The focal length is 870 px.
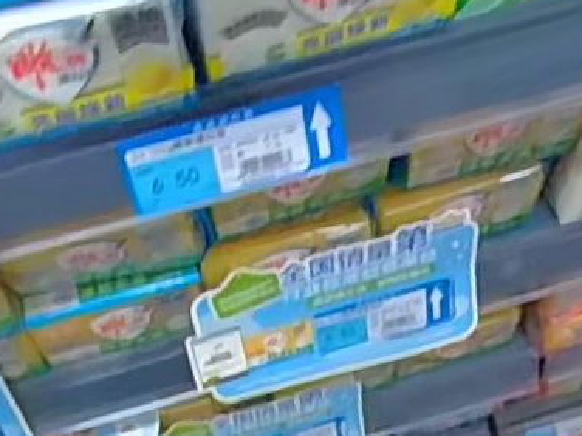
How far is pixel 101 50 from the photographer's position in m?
0.332

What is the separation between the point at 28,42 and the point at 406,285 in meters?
0.332

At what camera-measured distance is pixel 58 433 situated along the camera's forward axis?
672 millimetres

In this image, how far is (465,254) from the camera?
576 millimetres

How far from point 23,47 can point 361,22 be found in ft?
0.463

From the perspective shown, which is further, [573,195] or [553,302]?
[553,302]

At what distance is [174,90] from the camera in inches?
14.32

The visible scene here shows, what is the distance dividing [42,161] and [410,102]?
200 mm

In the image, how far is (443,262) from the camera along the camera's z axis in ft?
1.889

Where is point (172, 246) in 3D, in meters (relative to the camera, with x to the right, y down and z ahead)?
(-0.066, 0.016, 0.479)

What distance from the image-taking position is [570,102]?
20.01 inches

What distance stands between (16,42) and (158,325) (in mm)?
258

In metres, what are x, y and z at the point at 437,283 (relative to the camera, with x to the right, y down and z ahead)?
(0.098, 0.044, 0.589)

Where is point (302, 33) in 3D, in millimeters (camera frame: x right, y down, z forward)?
(5, -78, 366)

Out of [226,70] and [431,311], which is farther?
[431,311]

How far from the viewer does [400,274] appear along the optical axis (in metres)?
0.570

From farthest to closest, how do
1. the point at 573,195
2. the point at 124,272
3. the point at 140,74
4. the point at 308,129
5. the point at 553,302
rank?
1. the point at 553,302
2. the point at 573,195
3. the point at 124,272
4. the point at 308,129
5. the point at 140,74

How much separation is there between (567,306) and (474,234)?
0.695ft

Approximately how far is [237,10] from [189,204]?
0.095 metres

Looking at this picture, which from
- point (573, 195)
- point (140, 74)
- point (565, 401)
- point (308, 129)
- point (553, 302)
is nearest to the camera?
point (140, 74)

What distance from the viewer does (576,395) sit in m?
1.007

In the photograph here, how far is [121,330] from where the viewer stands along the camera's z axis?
53.2cm
